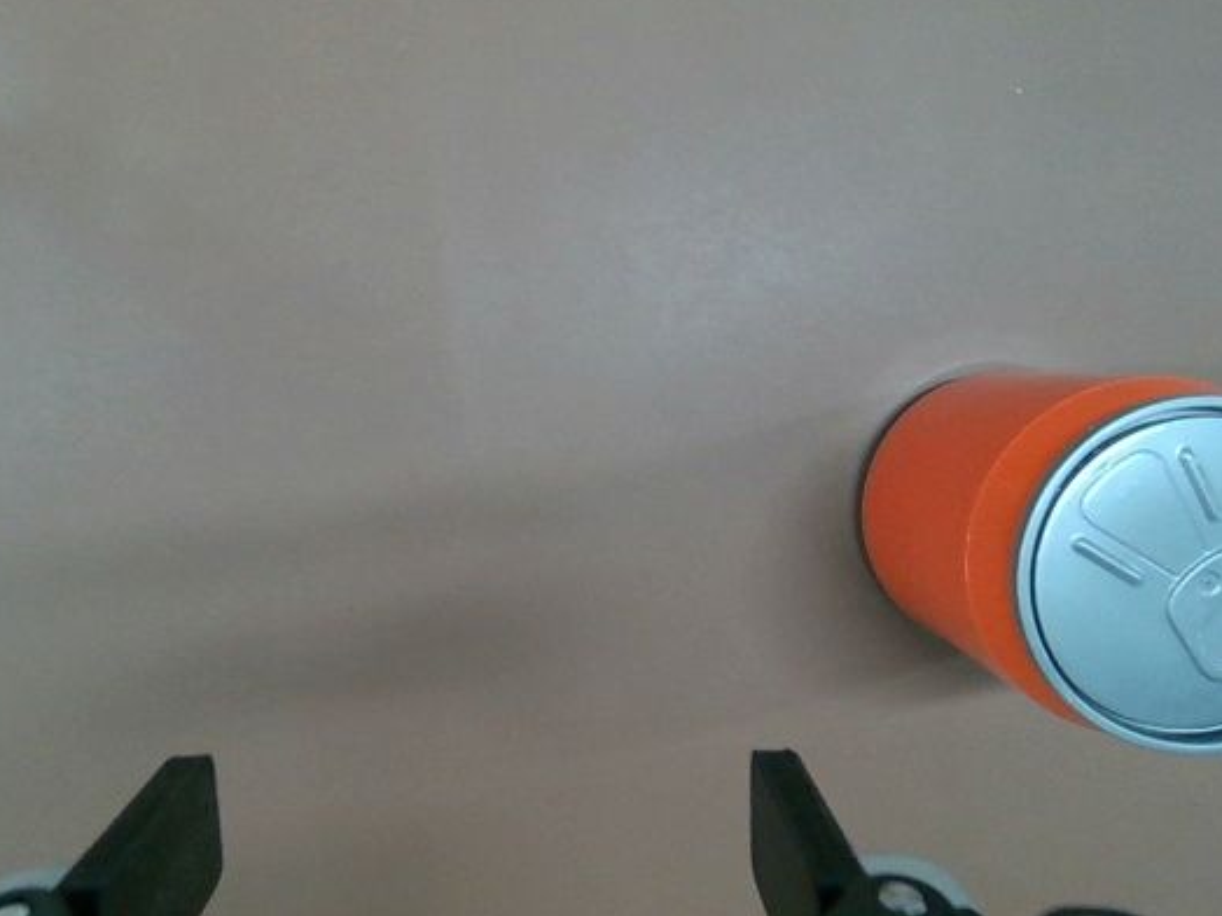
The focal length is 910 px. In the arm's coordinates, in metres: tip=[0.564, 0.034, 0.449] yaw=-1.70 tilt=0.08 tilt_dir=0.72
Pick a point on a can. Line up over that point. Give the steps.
Can: pixel (1078, 526)
Spot straight below the gripper: (561, 480)
Error right in the picture ≈ 0.238 m
Error up in the picture ≈ -0.001 m
Picture right, in the arm's axes = (cos(yaw), sin(yaw)) = (cos(-1.70), sin(-1.70)) = (-0.129, -0.992)
Picture up, in the arm's axes = (-sin(yaw), cos(yaw)) = (0.992, -0.129)
Move = error right × picture right + error up × picture up = 0.238 × (-0.129, -0.992) + (-0.001) × (0.992, -0.129) = (-0.032, -0.236) m
New position = tip + move = (0.564, 0.034) + (-0.032, -0.236) = (0.532, -0.202) m
Length of the move = √((-0.032)² + (-0.236)²) = 0.238 m
Already lined up (within 0.02 m)? 0.238 ≥ 0.02, so no
